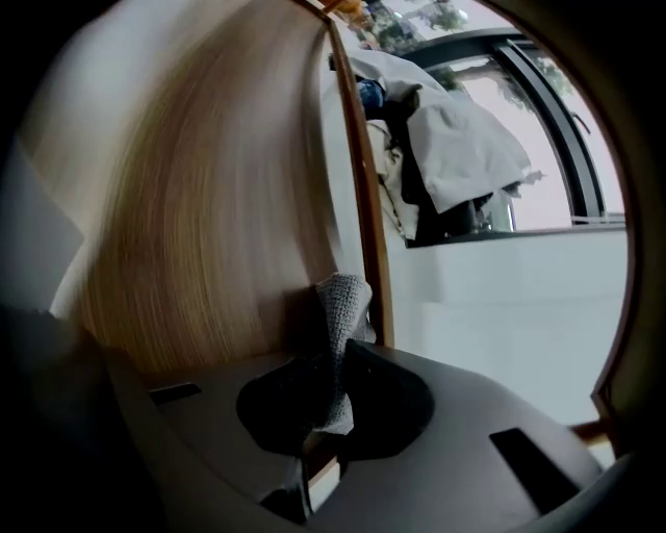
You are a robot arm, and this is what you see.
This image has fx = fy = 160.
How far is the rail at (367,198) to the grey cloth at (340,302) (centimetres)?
9.4
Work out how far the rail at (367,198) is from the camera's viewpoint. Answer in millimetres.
134
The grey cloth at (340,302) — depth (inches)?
4.0
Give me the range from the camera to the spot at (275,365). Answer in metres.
0.069
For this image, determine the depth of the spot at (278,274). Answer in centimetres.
9.6
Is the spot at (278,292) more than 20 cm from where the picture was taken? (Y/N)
N.
